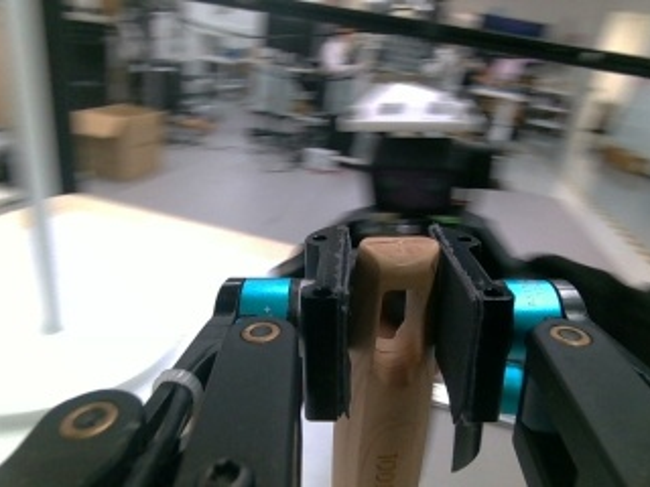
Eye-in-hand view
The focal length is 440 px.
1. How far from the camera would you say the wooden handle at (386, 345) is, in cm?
9.7
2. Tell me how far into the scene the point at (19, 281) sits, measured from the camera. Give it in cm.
46.3
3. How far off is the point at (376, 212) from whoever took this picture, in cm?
20.3
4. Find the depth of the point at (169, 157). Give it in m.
3.166
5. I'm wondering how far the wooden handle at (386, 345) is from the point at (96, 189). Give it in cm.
265.4
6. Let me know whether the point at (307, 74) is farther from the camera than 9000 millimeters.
No
